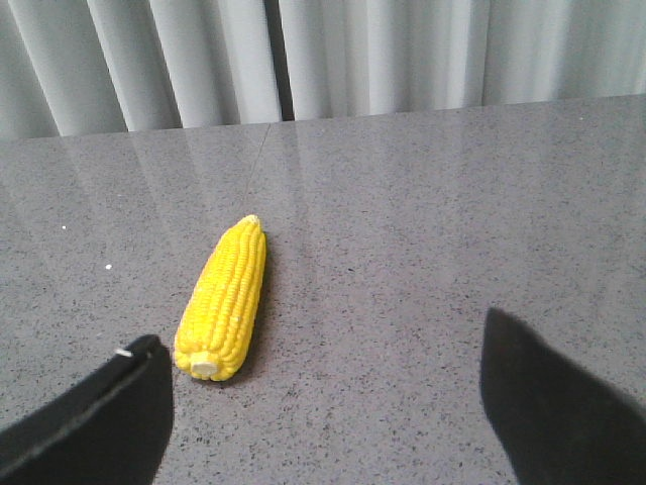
[request] How wide does the corn measure? Tell me briefly.
[reply] Maybe 0.048 metres.
[request] Tell me the distance from the viewpoint to the corn. Tell me briefly.
[reply] 0.327 metres, roughly.
